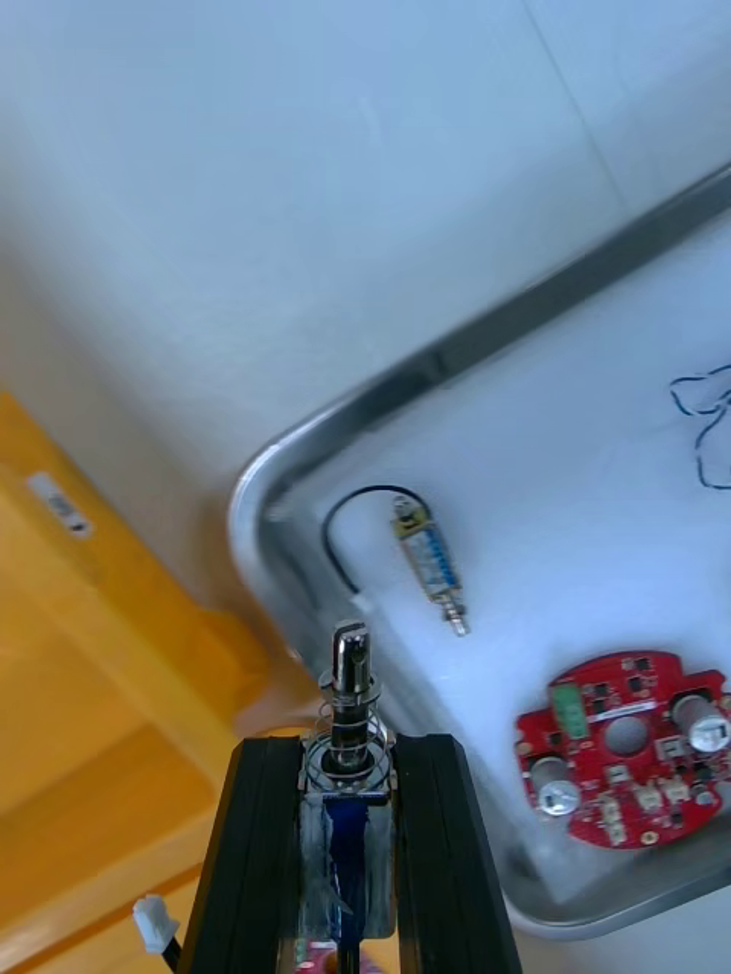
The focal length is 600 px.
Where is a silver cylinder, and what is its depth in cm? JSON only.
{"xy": [552, 783], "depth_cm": 23.8}
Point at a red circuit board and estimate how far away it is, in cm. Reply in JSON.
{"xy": [663, 789], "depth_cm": 24.6}
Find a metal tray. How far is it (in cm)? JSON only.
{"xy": [274, 550], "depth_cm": 20.6}
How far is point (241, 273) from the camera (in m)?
0.200
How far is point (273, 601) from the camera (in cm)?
20.3
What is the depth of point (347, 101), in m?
0.186
